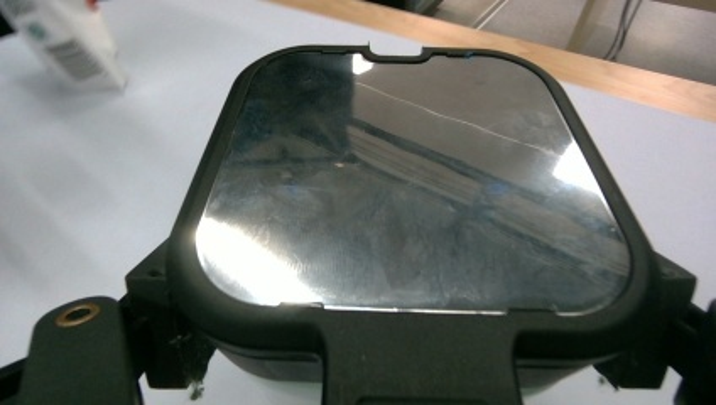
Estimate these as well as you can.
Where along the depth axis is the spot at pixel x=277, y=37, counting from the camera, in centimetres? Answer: 34.4
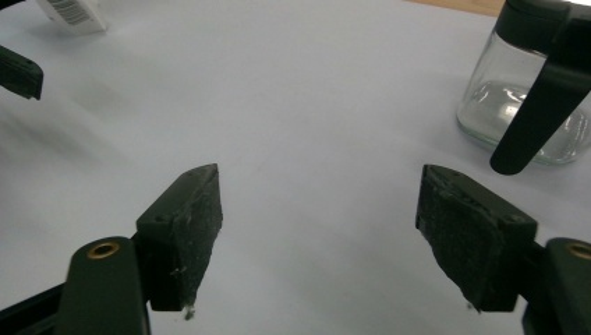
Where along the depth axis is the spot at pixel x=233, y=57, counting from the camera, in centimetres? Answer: 28.2
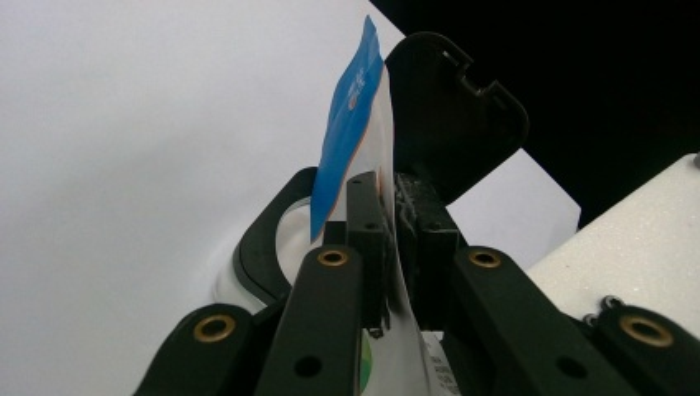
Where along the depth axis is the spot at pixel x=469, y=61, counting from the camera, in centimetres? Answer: 15.3
